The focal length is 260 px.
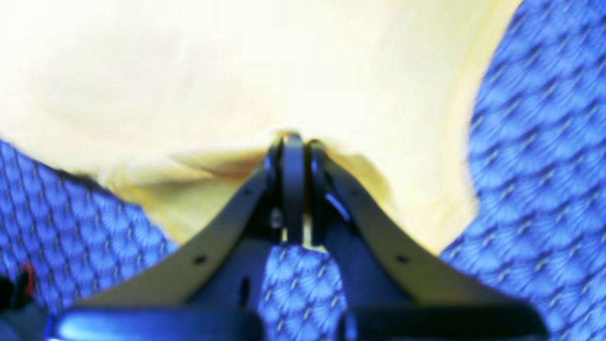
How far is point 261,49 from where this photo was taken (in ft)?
0.776

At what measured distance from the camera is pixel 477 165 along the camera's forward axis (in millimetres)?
216

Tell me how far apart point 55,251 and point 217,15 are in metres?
0.285

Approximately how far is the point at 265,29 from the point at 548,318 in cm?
34.0

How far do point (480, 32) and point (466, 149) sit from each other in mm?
96

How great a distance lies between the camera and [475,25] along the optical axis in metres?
0.211

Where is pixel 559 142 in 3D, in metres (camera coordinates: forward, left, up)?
(0.203, -0.203, 0.023)

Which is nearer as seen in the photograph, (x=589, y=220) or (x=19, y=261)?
(x=589, y=220)

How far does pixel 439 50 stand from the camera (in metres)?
0.216

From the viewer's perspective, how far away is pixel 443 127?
21.7cm

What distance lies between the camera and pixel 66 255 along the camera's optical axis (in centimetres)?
25.8

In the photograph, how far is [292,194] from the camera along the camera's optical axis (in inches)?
3.72

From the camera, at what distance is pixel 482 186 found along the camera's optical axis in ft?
0.705

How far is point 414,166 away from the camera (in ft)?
0.710

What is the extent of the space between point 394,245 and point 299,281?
0.182m

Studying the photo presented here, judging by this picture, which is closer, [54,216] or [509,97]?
[509,97]

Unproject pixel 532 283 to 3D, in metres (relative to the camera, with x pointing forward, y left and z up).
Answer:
(0.207, -0.185, -0.091)

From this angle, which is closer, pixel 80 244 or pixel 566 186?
pixel 566 186

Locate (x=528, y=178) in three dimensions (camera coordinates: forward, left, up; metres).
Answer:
(0.208, -0.182, -0.006)

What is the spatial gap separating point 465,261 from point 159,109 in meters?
0.306

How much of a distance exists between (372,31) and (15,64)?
0.365 meters
